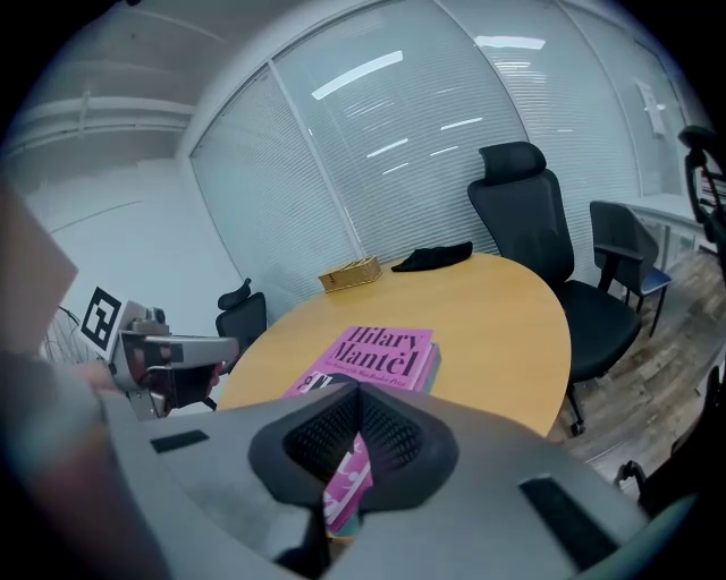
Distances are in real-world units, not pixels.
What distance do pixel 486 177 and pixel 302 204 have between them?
0.952 m

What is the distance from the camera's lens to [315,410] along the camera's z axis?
7.0 cm

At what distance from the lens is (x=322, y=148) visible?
0.754 metres

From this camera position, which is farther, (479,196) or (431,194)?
(431,194)

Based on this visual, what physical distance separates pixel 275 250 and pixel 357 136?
0.877 meters

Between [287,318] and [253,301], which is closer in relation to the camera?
[287,318]

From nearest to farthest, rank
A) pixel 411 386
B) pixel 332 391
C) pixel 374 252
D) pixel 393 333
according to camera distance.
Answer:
pixel 332 391 < pixel 411 386 < pixel 393 333 < pixel 374 252

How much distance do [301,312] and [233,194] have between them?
1.080 meters

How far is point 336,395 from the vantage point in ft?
0.289

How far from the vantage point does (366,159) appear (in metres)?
0.742

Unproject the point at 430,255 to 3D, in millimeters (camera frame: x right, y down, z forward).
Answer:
(260, -152, 642)

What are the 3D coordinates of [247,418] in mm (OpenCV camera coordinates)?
(-46, 50, 52)

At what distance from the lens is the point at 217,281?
44.50 inches

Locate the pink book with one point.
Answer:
(381, 352)

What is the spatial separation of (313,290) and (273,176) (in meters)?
0.797

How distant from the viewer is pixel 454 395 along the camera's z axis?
186 millimetres

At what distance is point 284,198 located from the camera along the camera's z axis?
92.5 centimetres

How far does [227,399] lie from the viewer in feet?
1.109
